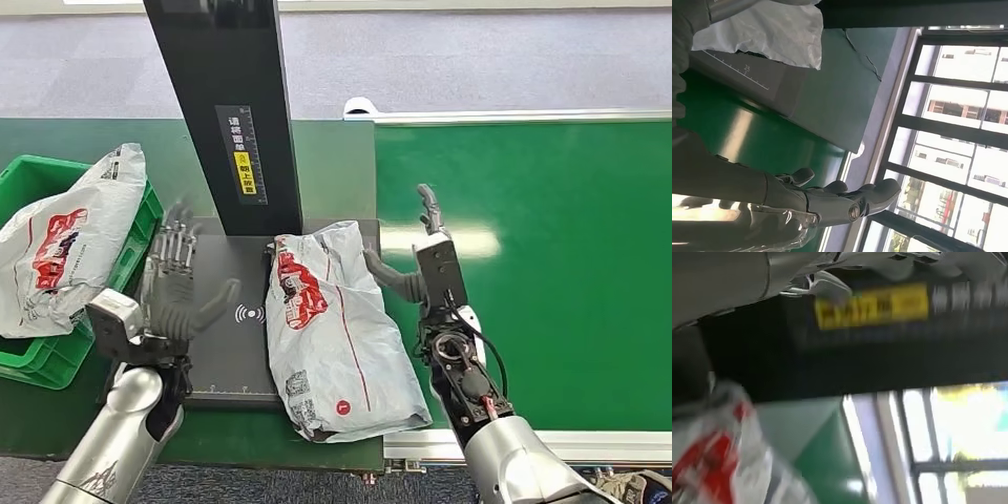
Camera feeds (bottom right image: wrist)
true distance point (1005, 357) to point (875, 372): 105 millimeters
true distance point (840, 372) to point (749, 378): 89 millimeters
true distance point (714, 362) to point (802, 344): 92 millimeters
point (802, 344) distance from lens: 355 millimeters
